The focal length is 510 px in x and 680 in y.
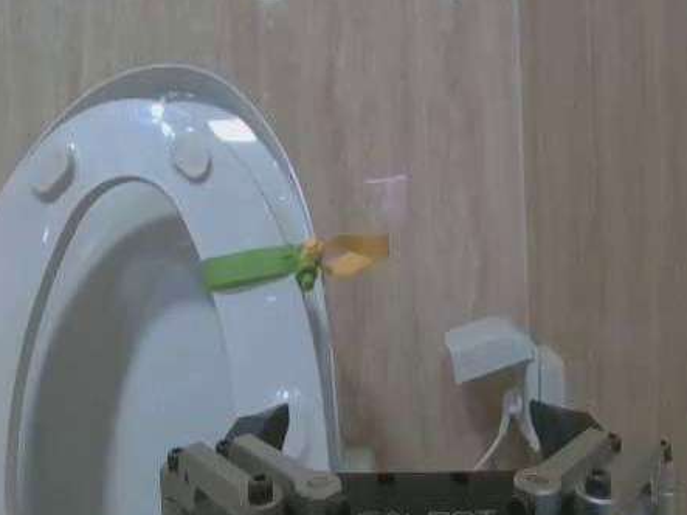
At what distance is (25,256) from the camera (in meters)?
0.48

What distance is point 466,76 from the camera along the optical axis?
2.448 ft

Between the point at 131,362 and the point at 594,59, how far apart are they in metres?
0.60

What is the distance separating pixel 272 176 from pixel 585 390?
0.45 m

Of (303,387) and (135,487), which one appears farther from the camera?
(135,487)

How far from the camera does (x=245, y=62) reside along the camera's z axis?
30.14 inches

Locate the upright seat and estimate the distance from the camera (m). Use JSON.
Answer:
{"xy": [124, 180], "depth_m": 0.488}

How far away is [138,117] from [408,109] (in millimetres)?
396

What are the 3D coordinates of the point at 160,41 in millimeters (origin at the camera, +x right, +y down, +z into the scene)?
(-270, -242, 776)

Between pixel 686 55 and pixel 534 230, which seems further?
pixel 534 230

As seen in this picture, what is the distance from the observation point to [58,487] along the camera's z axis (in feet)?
1.69

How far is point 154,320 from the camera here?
55.2cm

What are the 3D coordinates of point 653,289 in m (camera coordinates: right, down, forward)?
(0.311, 0.024, 0.472)

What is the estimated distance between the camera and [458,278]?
73.3cm

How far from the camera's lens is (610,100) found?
1.812 feet

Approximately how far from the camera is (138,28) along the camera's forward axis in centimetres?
77.9

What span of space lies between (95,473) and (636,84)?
639mm

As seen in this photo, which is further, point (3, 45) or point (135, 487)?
point (3, 45)
